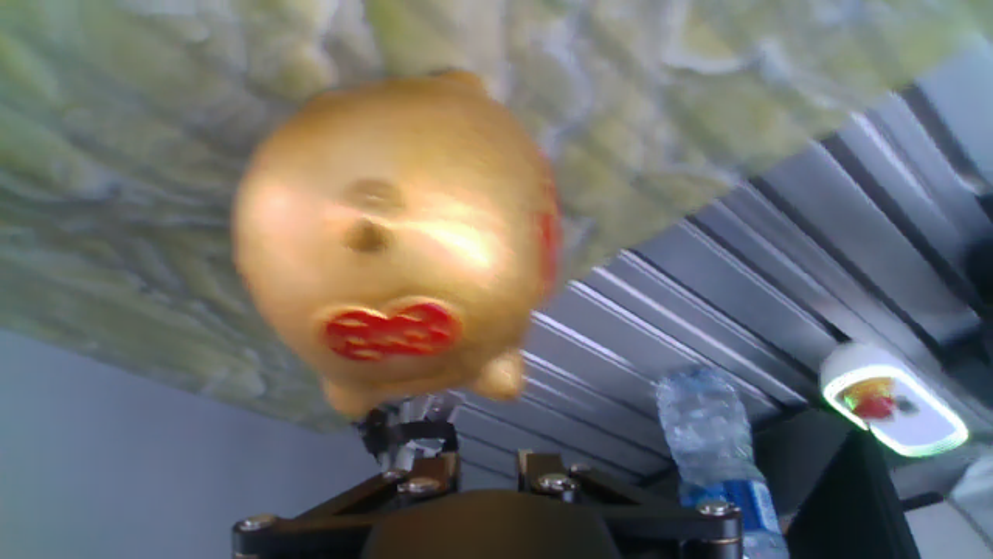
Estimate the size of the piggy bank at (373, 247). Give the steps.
Real span ~ 13.1 cm
Edge pixels: (237, 264), (559, 225)
Span in the image = sqrt((559 - 237)**2 + (264 - 225)**2) = 324 px
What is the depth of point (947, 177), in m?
0.38
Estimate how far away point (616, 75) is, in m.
0.32
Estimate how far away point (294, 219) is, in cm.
24.7
